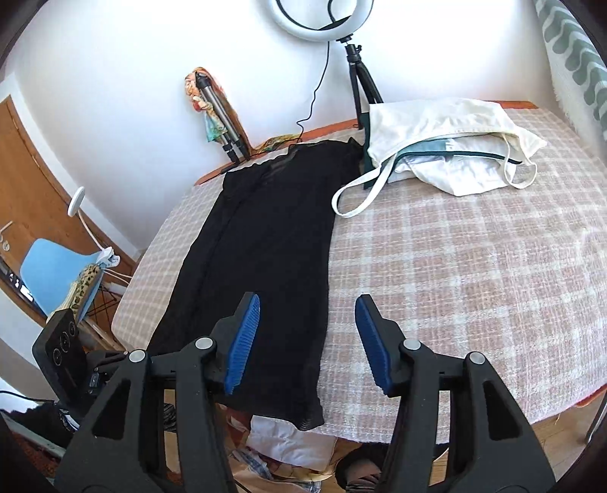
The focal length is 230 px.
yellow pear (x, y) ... Yellow pear not found
cream cloth tote bag position in the image ... (448, 152)
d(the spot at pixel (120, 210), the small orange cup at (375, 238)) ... Not in frame
